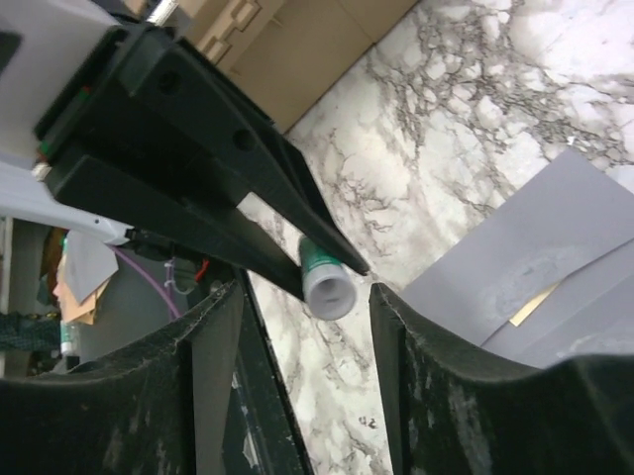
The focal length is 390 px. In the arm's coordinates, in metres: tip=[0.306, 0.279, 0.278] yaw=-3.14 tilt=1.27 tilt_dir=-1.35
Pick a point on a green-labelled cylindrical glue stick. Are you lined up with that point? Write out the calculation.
Green-labelled cylindrical glue stick: pixel (329, 287)
Spot straight below the gripper: (310, 292)
Offset right in the picture ≈ 0.006 m
Offset up in the picture ≈ 0.002 m
Picture right, in the arm's axes = (cos(yaw), sin(yaw)) = (cos(-3.14), sin(-3.14)) = (-1.000, -0.002)
Picture up, in the arm's axes = (-sin(yaw), cos(yaw)) = (0.002, -1.000)
Move = offset right · picture right + offset up · picture up = 0.006 · (-1.000, -0.002) + 0.002 · (0.002, -1.000) = (-0.006, -0.002) m
New position = tip + move = (0.306, 0.279) + (-0.006, -0.002) = (0.300, 0.277) m
Length of the move = √((-0.006)² + (-0.002)²) = 0.006 m
Lined up (within 0.02 m)? 0.006 < 0.02, so yes
